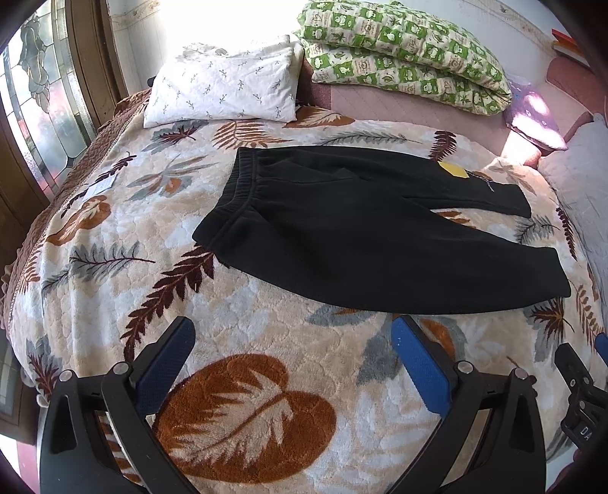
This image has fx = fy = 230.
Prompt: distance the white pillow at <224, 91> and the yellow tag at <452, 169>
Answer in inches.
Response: 18.7

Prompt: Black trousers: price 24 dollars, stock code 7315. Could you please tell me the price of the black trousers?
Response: The black trousers are priced at 24 dollars.

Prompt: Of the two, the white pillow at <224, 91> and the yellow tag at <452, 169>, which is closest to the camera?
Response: yellow tag

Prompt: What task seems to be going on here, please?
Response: Folding a pair of trousers

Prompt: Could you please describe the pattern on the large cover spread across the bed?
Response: It has a pattern of leaves in brown, rust and grey on a cream background.

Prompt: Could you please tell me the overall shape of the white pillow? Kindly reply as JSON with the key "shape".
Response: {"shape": "rectangular"}

